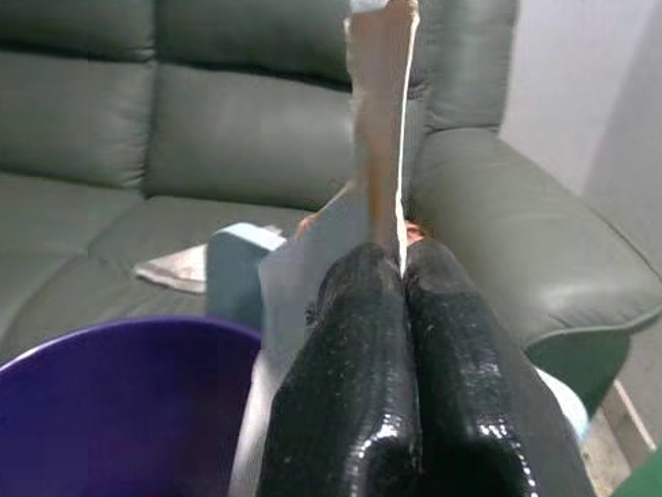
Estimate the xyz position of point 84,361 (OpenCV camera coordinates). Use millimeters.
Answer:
(-208, 95, 470)

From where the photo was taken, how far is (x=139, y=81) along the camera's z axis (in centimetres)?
105.7

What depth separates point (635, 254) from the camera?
731 mm

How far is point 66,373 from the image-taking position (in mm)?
464

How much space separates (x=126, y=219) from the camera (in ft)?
3.10

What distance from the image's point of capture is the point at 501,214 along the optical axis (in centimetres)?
82.8

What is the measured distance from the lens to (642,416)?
108.5cm

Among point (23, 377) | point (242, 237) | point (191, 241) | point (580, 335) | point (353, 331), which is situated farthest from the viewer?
point (191, 241)

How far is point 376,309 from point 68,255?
0.88 metres

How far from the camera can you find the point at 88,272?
0.82 m

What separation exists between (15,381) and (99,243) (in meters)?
0.47

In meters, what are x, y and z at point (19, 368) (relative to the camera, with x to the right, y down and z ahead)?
(-0.241, 0.093, 0.433)

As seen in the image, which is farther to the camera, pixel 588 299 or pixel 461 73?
pixel 461 73

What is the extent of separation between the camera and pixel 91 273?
32.03 inches

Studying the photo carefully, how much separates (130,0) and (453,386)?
1.12m

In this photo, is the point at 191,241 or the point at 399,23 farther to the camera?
the point at 191,241

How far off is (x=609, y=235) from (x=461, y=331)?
0.81 metres

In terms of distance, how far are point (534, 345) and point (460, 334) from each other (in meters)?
0.64

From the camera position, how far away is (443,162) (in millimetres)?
1001

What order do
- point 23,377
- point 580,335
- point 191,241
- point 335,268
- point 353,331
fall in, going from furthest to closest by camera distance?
1. point 191,241
2. point 580,335
3. point 23,377
4. point 335,268
5. point 353,331

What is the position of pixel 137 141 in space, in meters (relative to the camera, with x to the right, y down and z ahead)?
(-0.369, -0.205, 1.049)

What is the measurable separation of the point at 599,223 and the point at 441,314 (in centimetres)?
82.7
